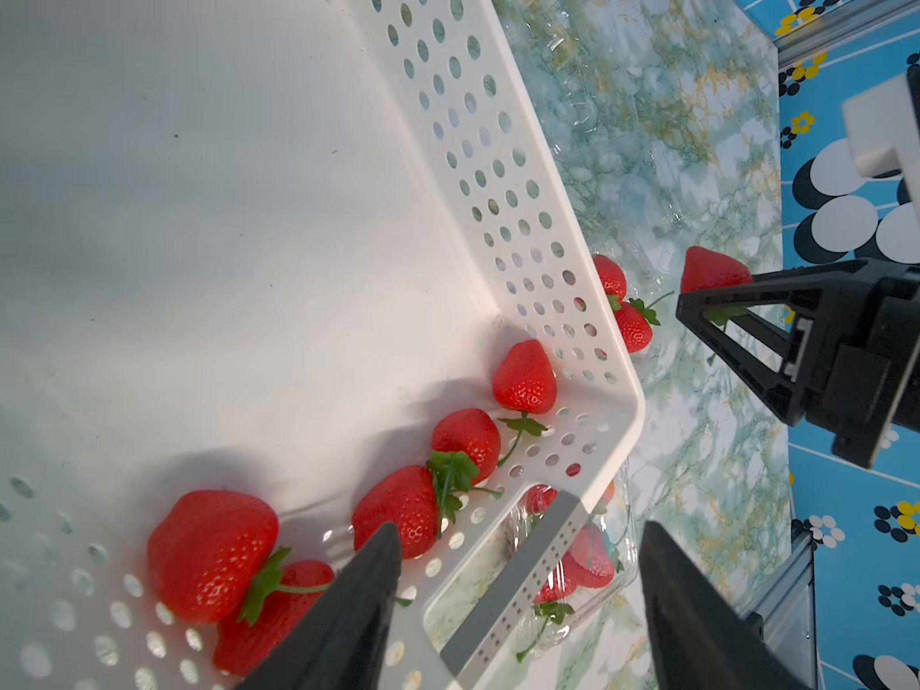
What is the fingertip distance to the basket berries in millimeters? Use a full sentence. The gap between the jaw tips and the basket berries is about 126 mm.
